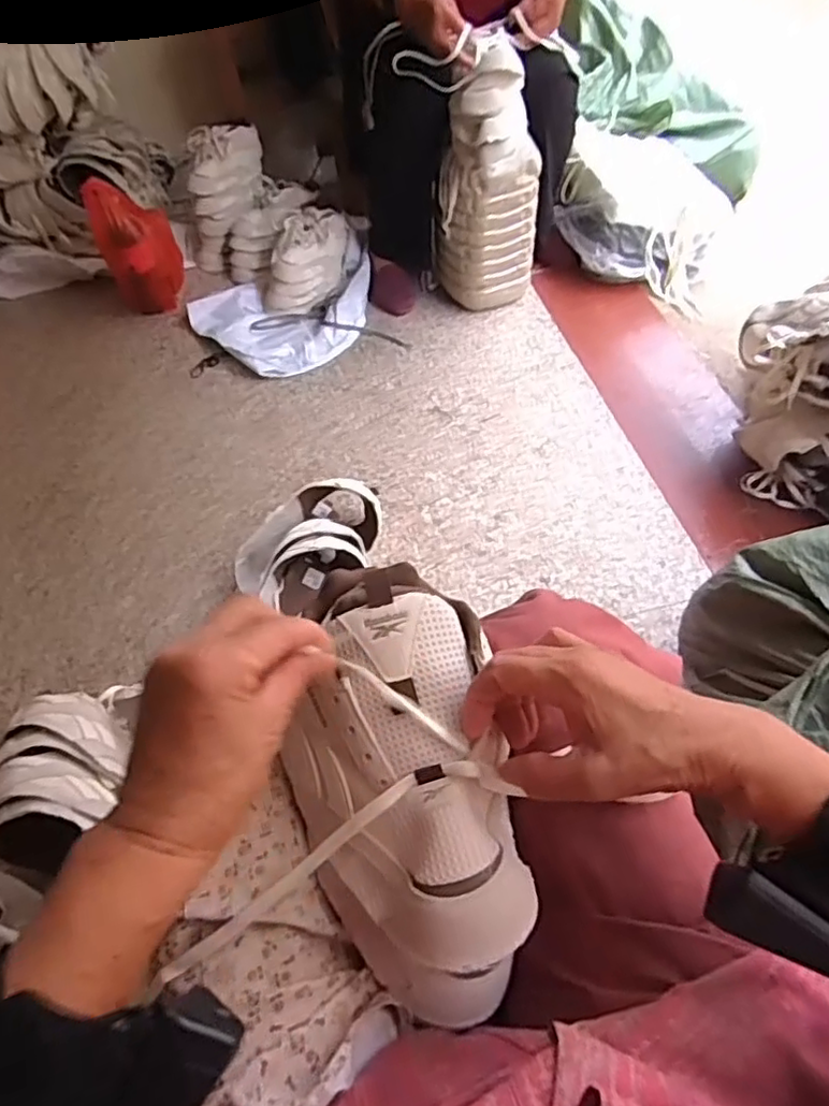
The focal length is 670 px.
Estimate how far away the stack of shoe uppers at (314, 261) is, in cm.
146.6
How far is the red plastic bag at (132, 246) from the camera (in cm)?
144.4
